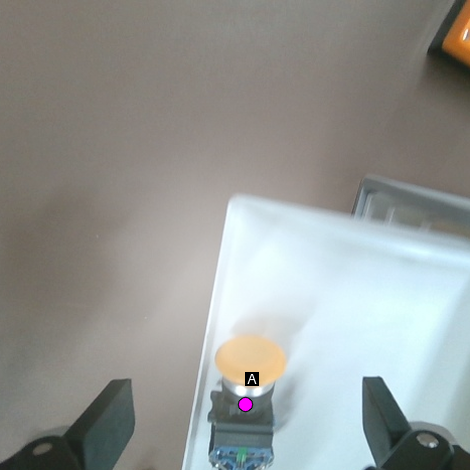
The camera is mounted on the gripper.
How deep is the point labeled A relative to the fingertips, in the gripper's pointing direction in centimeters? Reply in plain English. About 3.6 cm, forward only.
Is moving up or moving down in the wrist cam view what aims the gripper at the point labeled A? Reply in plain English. Down, toward the point labeled A.
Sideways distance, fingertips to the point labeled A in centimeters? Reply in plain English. About 0.4 cm to the left.
